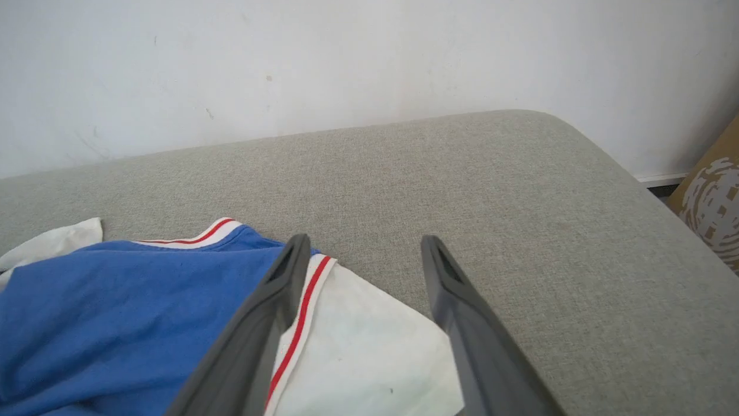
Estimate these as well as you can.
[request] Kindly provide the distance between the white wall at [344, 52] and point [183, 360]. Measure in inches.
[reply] 17.5
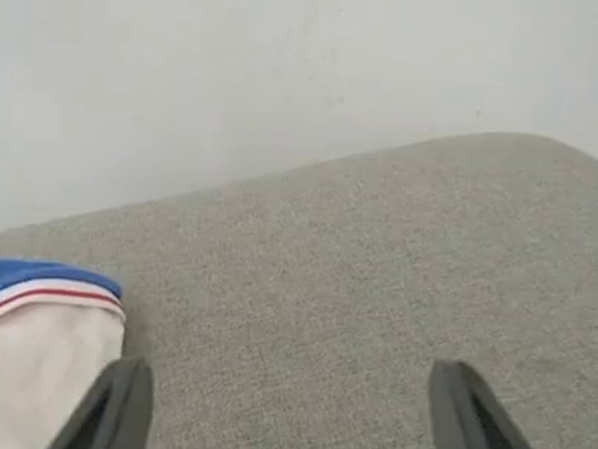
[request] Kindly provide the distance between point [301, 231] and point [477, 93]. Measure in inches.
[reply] 10.6
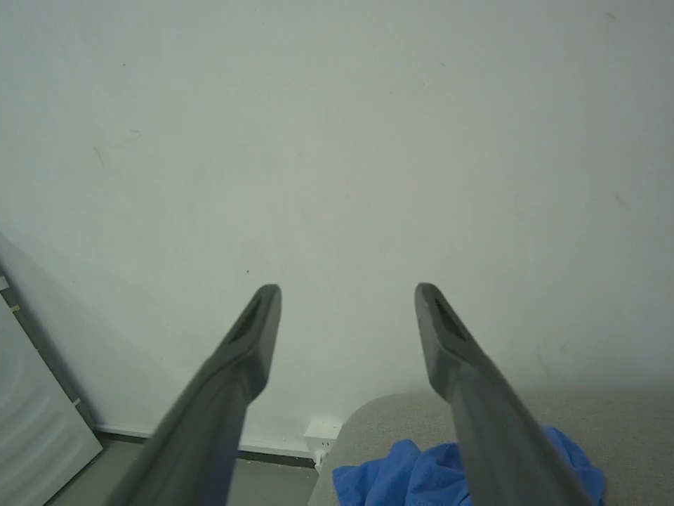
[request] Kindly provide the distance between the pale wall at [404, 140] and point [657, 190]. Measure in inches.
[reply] 13.2
